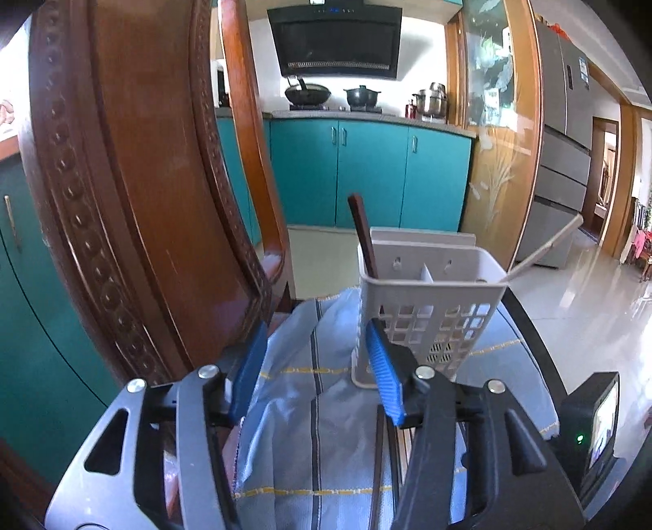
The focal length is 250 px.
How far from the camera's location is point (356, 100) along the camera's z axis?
140.9 centimetres

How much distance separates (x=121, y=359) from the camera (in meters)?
0.092

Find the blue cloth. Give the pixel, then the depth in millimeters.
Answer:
[314, 428], 219 millimeters

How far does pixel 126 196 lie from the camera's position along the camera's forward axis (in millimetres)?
100

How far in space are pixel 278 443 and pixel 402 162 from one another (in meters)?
1.518

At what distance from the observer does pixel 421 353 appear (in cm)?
23.5

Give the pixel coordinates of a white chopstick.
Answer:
(546, 249)

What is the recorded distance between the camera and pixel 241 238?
22.8 cm

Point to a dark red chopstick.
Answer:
[363, 237]

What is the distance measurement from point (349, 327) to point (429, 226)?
1428 millimetres

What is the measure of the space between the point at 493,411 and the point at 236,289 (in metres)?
0.212

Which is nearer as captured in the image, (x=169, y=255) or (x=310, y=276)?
(x=169, y=255)

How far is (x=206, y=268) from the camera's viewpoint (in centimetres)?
17.8

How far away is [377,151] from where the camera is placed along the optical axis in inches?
53.65

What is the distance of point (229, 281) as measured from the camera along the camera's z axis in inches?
8.29

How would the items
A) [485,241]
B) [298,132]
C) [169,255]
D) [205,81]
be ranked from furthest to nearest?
[298,132] → [485,241] → [205,81] → [169,255]

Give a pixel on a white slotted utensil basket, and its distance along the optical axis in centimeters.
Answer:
(428,294), 19.3 centimeters

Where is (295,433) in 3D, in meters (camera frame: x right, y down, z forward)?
(-0.021, 0.176, 0.214)

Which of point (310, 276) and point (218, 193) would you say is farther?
point (310, 276)

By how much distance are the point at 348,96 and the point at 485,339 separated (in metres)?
1.688

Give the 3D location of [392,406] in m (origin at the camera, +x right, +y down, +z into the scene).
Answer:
(0.025, 0.047, 0.069)
